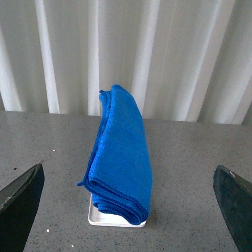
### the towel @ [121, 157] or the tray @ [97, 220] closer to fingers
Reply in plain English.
Go with the towel.

